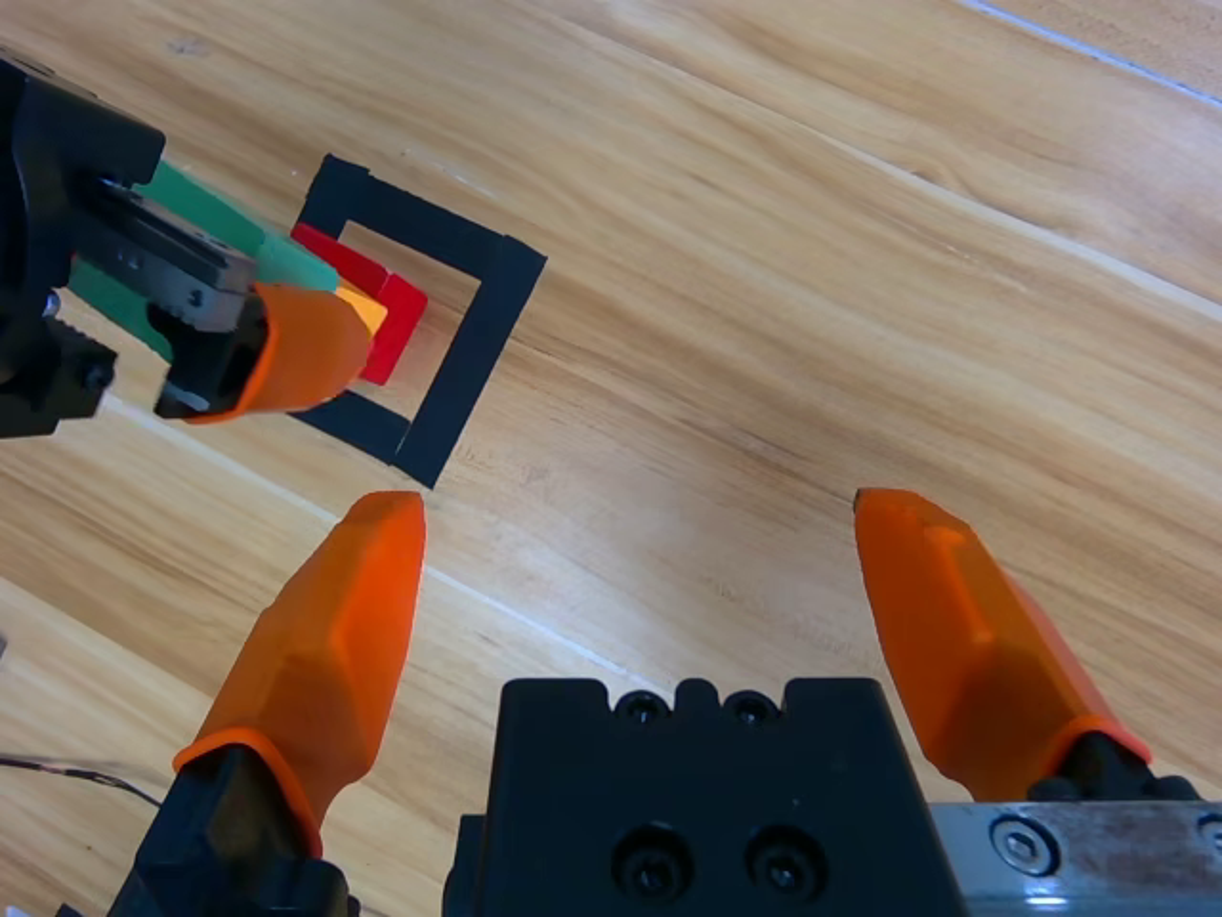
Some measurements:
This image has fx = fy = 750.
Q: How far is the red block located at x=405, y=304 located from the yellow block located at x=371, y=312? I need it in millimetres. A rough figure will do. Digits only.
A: 33
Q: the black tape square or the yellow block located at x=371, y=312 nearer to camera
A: yellow block
